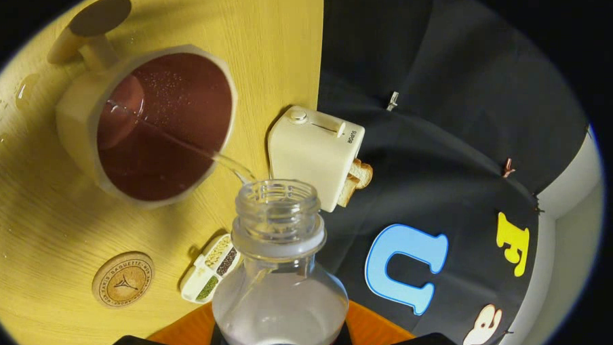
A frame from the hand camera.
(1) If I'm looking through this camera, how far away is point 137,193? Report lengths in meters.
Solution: Roughly 0.078 meters.
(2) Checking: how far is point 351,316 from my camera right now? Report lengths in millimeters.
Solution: 92 millimeters, roughly.
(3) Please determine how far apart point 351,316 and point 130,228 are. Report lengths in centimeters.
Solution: Around 21.5 centimeters.
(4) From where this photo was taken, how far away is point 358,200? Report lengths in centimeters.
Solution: Point 358,200 sits about 74.5 centimeters away.
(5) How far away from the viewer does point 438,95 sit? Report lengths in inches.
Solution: Close to 34.6 inches.
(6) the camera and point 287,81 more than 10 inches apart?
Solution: yep
